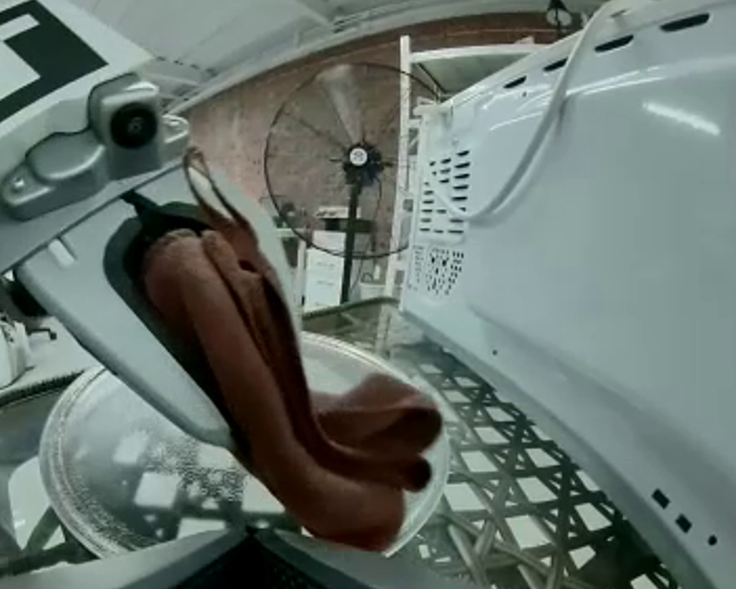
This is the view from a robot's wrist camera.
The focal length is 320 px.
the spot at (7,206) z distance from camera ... 8 cm
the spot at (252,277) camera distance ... 11 cm
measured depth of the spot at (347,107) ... 283 cm
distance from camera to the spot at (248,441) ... 10 cm
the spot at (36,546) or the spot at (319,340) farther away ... The spot at (319,340)
